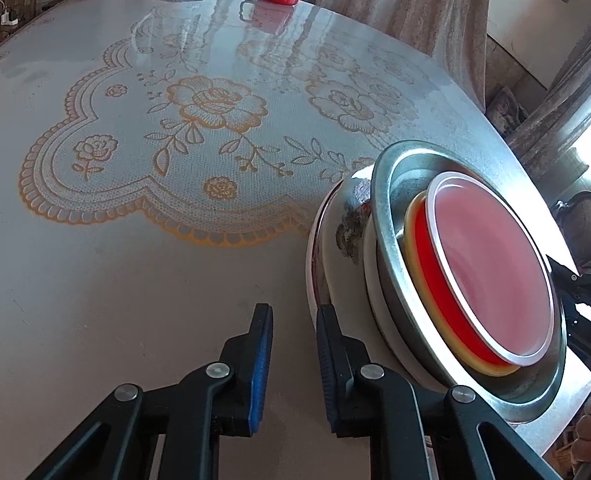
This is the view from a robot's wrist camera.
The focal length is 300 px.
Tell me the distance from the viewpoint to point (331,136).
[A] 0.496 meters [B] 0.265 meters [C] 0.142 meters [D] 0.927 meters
B
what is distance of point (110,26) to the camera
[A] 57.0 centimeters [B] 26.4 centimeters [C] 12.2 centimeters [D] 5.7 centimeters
B
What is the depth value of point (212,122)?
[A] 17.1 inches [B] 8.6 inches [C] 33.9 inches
B
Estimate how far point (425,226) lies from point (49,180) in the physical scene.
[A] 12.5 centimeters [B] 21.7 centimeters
B
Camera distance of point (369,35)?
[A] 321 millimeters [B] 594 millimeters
B
